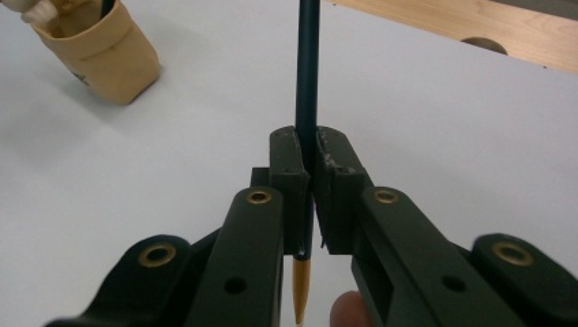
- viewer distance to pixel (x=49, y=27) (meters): 0.230
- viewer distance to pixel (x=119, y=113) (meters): 0.274
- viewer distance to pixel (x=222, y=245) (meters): 0.057
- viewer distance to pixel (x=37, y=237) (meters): 0.224
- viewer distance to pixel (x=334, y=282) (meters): 0.188
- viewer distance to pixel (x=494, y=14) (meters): 0.313
